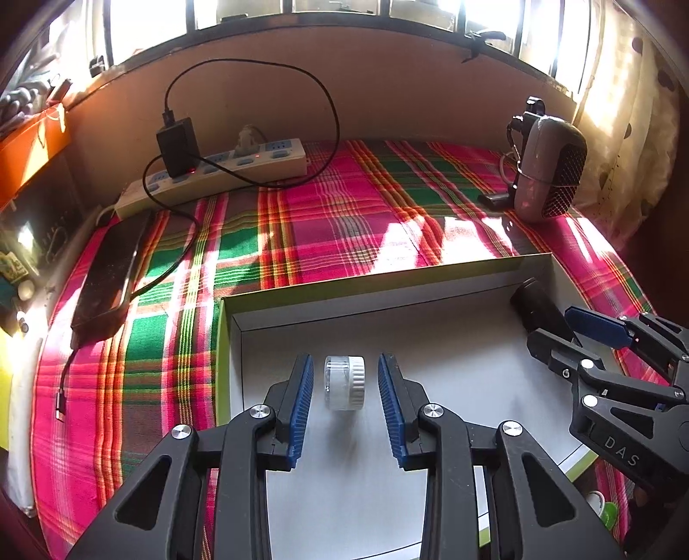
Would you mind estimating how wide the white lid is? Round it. 0.02 m
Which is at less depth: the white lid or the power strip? the white lid
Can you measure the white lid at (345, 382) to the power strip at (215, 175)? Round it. 0.26 m
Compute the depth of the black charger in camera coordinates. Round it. 0.23 m
